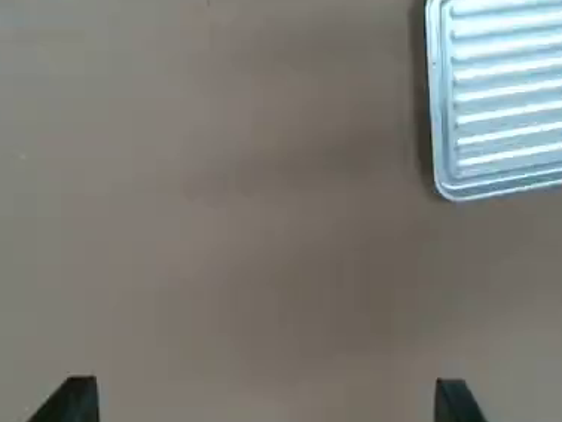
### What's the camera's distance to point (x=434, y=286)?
570 mm.

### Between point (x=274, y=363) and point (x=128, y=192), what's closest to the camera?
Point (x=128, y=192).

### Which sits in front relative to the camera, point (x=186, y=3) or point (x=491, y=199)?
Point (x=186, y=3).

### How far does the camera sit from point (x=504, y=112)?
520 mm.

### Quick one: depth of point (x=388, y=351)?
585 mm.

